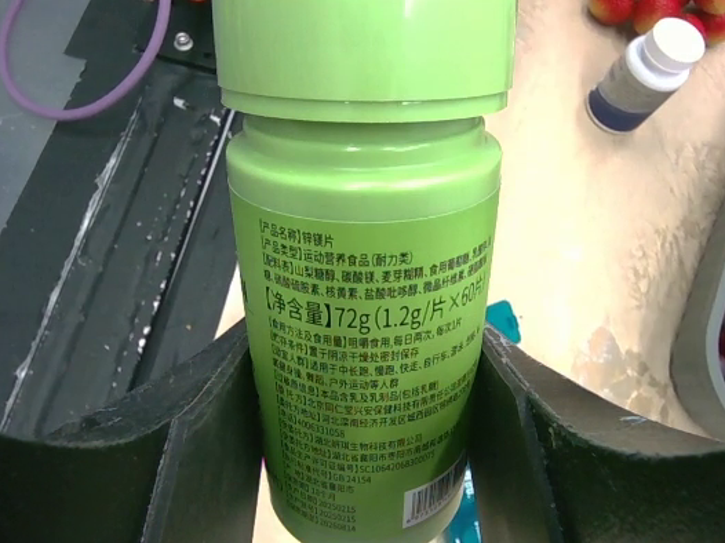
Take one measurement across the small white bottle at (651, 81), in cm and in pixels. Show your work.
Physical size ≈ 4.6 cm
Endpoints: (623, 53), (667, 97)
Apparent size = √((667 - 623)² + (97 - 53)²) = 62 px
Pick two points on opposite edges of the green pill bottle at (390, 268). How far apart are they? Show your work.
Physical size ≈ 4.5 cm
Endpoints: (240, 268), (489, 268)
Apparent size = 489 - 240 = 249 px
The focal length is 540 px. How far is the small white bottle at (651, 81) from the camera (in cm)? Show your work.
Distance = focal length × physical size / apparent size = 540 × 4.6 / 62 = 40.1 cm
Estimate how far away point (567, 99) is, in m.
0.459
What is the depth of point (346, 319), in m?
0.089
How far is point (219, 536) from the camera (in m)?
0.092
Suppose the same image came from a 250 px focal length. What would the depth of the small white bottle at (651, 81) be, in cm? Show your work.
Distance = focal length × physical size / apparent size = 250 × 4.6 / 62 = 18.5 cm
